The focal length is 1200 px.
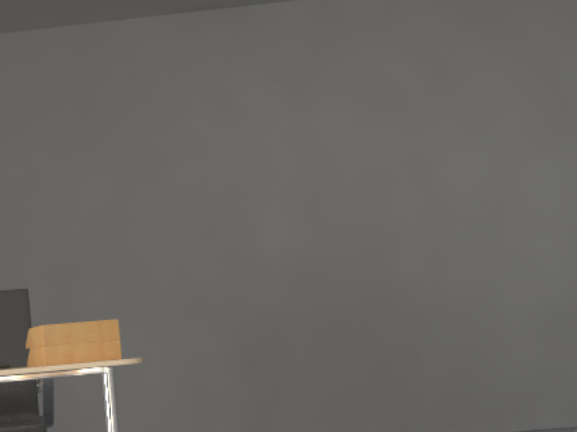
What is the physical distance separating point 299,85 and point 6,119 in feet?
6.53

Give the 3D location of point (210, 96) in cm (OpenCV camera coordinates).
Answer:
(-53, -80, 803)

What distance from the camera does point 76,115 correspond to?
26.2ft

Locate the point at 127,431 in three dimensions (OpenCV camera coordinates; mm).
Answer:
(-1054, 1416, 7787)

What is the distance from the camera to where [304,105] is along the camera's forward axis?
803cm

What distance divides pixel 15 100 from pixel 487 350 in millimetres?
3529

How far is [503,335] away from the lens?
25.9ft

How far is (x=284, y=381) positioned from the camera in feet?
25.7

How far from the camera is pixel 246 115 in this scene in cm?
801

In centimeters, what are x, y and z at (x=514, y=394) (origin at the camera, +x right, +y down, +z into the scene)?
(143, 115, 786)

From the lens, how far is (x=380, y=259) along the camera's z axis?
26.0 feet

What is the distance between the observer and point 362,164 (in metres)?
8.00

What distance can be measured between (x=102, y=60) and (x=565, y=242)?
3.27 metres

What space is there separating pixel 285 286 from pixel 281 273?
0.30 feet

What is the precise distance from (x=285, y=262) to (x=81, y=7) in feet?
6.99

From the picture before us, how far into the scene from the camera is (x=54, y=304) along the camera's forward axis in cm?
787

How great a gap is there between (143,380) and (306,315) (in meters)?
1.15

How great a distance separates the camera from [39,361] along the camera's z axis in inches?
135
